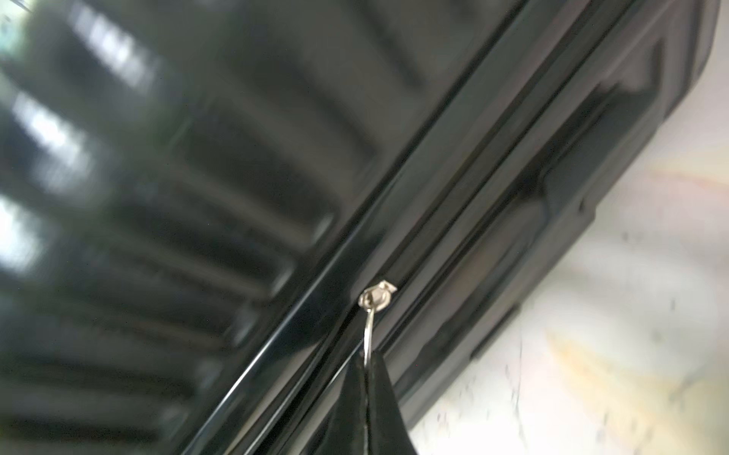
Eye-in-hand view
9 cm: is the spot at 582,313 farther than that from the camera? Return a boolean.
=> true
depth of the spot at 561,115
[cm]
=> It's 8.4 cm away.
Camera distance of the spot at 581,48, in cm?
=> I'd say 7.5 cm.
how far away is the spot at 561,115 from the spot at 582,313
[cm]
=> I get 11.9 cm.
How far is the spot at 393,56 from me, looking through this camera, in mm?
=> It's roughly 63 mm from the lens.
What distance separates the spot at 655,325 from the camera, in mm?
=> About 126 mm from the camera.
